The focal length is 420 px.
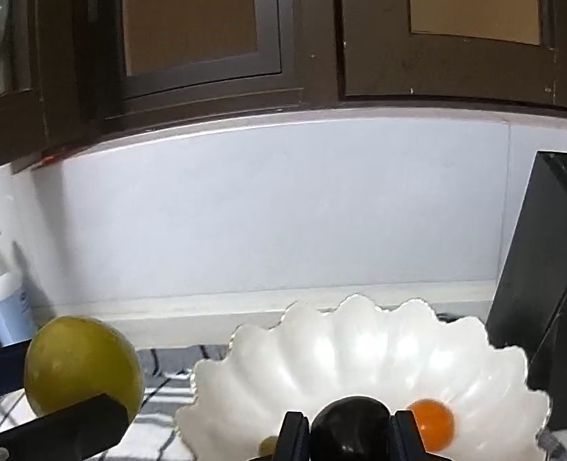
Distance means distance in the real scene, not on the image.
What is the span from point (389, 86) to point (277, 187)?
0.174 meters

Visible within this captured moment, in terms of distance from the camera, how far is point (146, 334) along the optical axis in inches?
19.54

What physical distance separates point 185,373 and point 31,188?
0.305 m

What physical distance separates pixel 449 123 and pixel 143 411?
1.416 ft

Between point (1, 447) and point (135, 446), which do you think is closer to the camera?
point (1, 447)

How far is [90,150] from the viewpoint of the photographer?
0.460 meters

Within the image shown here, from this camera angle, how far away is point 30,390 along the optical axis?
4.85 inches

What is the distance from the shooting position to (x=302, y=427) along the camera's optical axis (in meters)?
0.107

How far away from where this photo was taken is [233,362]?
36.7 centimetres

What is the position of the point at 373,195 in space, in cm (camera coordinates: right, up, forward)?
(9.3, 3.8, 43.5)

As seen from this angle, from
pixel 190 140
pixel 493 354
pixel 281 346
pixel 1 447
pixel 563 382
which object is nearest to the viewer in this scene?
pixel 1 447

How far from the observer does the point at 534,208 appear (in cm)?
30.3

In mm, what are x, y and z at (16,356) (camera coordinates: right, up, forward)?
(-110, -43, 139)

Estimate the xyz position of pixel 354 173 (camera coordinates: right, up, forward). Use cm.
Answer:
(7.1, 6.0, 42.9)

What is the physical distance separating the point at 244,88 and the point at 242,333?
1.084 feet

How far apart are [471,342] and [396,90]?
0.951 feet

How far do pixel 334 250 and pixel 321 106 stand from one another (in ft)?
0.553

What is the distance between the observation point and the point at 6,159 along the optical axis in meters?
0.374

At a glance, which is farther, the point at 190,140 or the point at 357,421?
the point at 190,140

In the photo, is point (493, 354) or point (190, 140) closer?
point (493, 354)

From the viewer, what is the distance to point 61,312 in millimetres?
526

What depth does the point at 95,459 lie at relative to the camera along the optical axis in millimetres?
328

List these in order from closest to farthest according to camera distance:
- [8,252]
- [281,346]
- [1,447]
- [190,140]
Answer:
[1,447] < [281,346] < [190,140] < [8,252]
